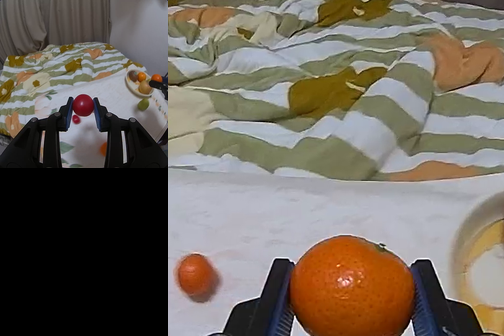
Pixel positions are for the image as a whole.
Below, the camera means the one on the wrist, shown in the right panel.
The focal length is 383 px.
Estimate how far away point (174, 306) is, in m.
0.295
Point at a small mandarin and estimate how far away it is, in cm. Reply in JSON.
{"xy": [196, 274], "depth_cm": 28.6}
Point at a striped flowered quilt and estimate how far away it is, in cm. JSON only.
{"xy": [287, 89], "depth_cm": 77.0}
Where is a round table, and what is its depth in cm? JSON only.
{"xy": [349, 199], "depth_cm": 37.4}
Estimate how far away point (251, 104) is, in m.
0.754
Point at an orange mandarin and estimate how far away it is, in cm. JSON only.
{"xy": [352, 294], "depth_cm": 9.8}
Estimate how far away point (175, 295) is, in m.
0.302
